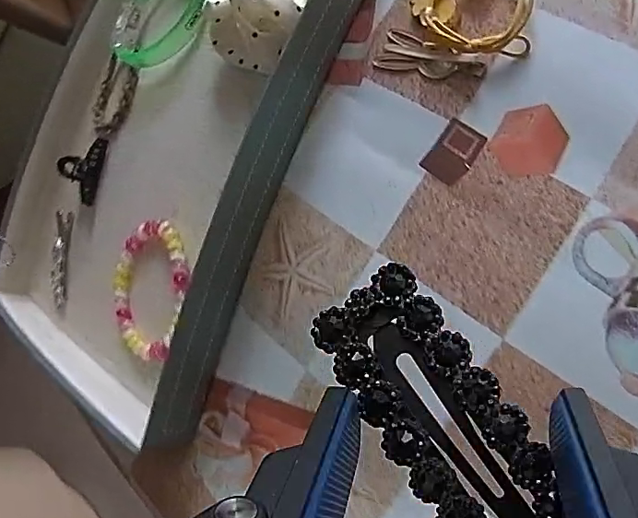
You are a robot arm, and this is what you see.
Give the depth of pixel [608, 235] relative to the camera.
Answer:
Depth: 19.0 cm.
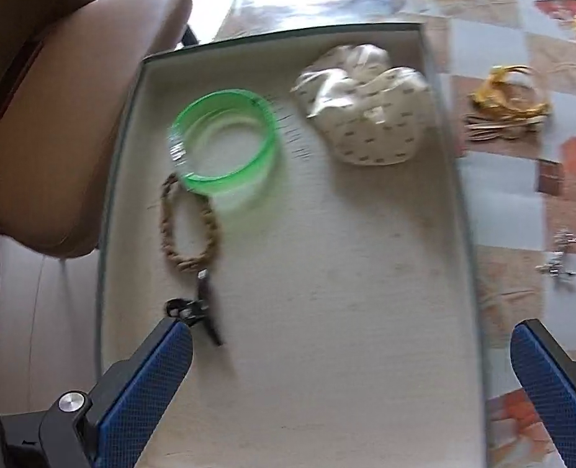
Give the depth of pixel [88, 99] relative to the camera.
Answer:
Depth: 47.7 cm.
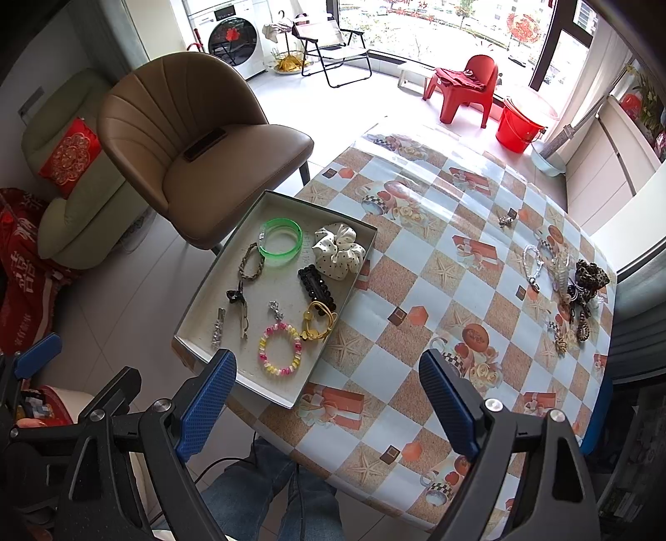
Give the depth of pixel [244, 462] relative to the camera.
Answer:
Depth: 46.0 cm.
